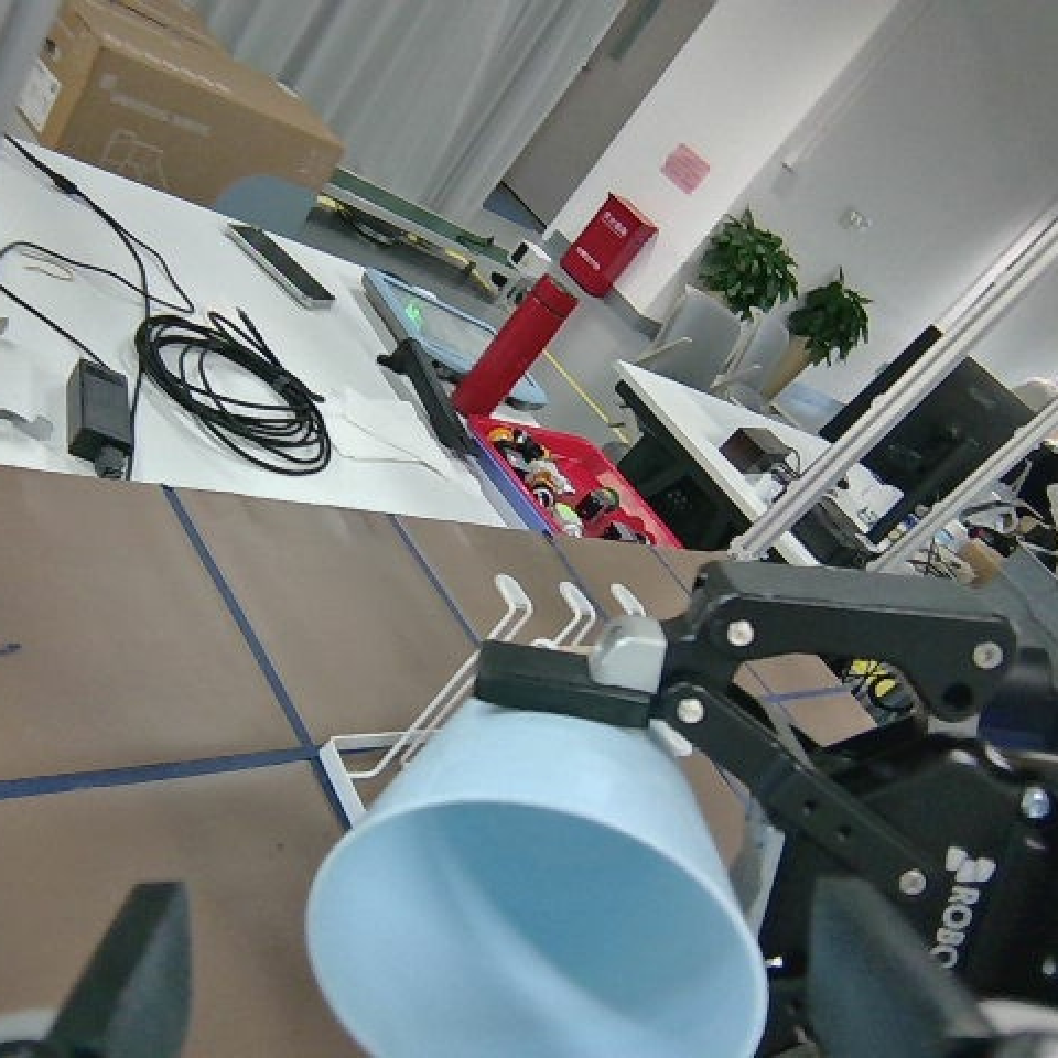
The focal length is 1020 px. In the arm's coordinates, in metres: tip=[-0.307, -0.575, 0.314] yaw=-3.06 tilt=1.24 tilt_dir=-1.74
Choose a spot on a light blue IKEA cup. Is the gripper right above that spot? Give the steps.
Light blue IKEA cup: pixel (527, 898)
Going straight down, the gripper lands: below the picture
Gap right in the picture ≈ 0.038 m
Gap up in the picture ≈ 0.045 m
Picture right, in the arm's axes = (cos(yaw), sin(yaw)) = (cos(-3.06), sin(-3.06)) = (-0.997, -0.082)
Picture up, in the arm's axes = (-sin(yaw), cos(yaw)) = (0.082, -0.997)
Move = gap right * picture right + gap up * picture up = 0.038 * (-0.997, -0.082) + 0.045 * (0.082, -0.997) = (-0.034, -0.048) m
Goal = tip + move = (-0.307, -0.575) + (-0.034, -0.048) = (-0.341, -0.623) m
Length of the move = sqrt((-0.034)^2 + (-0.048)^2) = 0.059 m
Lined up (within 0.02 m)? 0.059 >= 0.02, so no
